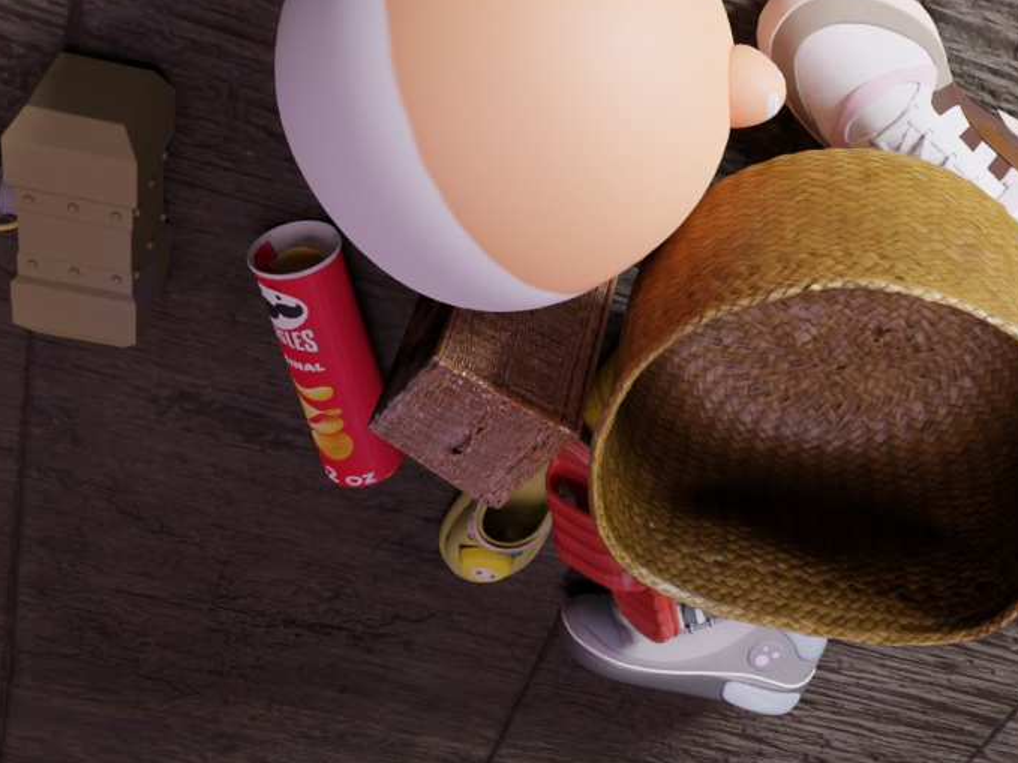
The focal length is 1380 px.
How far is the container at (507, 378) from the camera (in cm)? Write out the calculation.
Edges: (371, 427), (614, 281)
Real size parallel to the image plane ≈ 20.6 cm
Size in the image = √((614 − 371)² + (427 − 281)²) = 283 px
Distance = focal length × real size / size in the image = 1380 × 20.6 / 283 = 100.5 cm
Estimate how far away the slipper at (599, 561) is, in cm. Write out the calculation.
Edges: (556, 456), (662, 642)
Real size parallel to the image plane ≈ 18.0 cm
Size in the image = √((662 − 556)² + (642 − 456)²) = 214 px
Distance = focal length × real size / size in the image = 1380 × 18.0 / 214 = 116.1 cm
